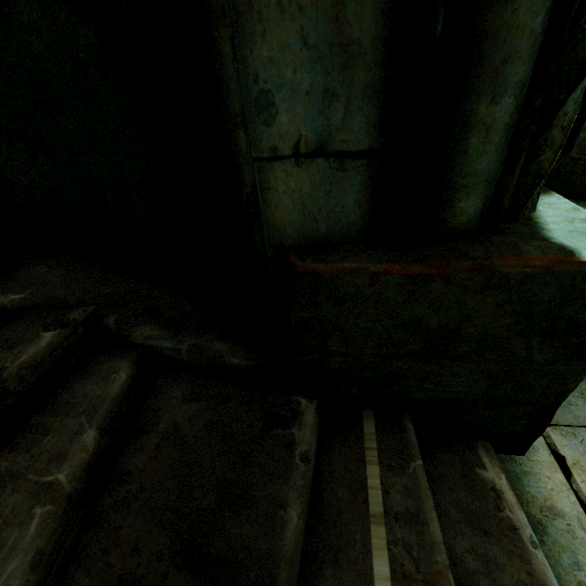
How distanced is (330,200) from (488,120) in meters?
0.41

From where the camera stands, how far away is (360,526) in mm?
918

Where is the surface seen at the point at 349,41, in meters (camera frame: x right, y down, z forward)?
(0.12, -0.54, 0.62)

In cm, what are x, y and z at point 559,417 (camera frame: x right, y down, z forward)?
(131, 61, 144)

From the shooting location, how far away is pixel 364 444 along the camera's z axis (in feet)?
3.66

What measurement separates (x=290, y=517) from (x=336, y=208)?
89cm

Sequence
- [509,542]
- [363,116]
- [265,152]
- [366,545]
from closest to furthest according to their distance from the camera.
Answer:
[363,116] → [265,152] → [366,545] → [509,542]

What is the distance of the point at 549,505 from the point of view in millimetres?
1137

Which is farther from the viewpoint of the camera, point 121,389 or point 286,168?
point 121,389

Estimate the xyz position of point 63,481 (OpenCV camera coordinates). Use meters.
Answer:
(-0.63, 0.52, 0.80)

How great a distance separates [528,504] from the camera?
3.76 ft

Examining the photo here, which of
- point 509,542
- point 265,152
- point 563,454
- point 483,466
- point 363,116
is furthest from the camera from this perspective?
point 563,454

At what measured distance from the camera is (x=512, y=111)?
69 cm

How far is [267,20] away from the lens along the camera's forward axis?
2.04ft

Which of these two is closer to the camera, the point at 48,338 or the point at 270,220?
the point at 270,220

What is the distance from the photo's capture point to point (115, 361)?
114 cm

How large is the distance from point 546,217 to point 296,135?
0.85m

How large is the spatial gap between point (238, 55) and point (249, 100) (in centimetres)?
9

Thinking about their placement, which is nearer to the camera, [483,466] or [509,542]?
[509,542]

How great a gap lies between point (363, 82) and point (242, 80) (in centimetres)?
28

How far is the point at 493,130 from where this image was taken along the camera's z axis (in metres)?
0.70

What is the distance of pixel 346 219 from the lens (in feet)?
2.83

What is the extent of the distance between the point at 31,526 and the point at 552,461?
1846mm
